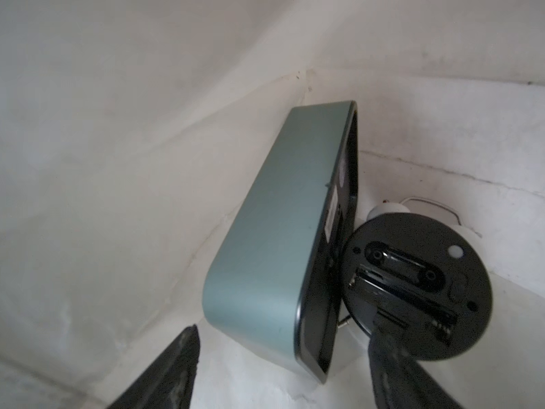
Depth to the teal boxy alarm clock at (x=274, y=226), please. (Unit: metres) The camera is 0.110 m from the teal boxy alarm clock at (x=274, y=226).
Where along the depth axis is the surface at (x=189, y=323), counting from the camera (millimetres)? It's roughly 197 mm from the lens.
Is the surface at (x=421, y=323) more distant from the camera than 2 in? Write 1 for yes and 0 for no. 1
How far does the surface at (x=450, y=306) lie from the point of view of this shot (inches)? Somewhere near 4.7 in.
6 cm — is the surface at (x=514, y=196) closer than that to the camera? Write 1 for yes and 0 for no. 0
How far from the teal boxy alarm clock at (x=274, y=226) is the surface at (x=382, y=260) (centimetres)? Best guess: 7.8 cm.
